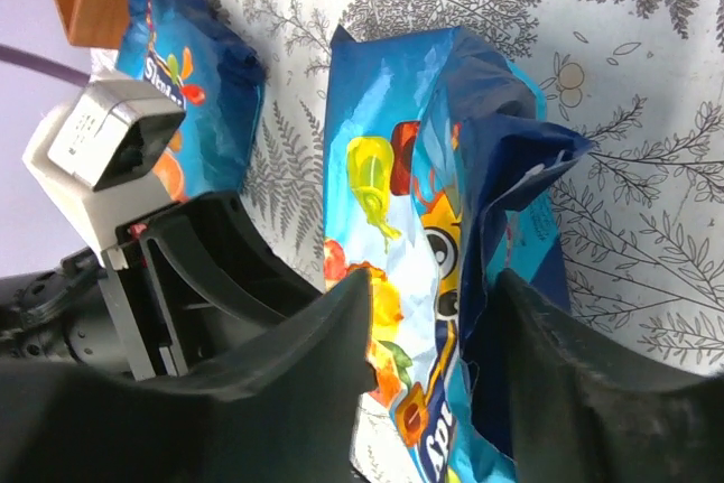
### Seen from the wrist camera, is moving the blue candy bag @ (184, 52) toward the floral cloth @ (712, 52) a move to the right or to the left?
Right

### Would a 9 cm advance along the gripper axis move the fingertips beyond the level of the floral cloth @ (712, 52)? (yes/no)
Yes

### If the blue candy bag @ (184, 52) were pushed to the floral cloth @ (712, 52), would it move closer to the viewer or farther from the viewer?
Closer

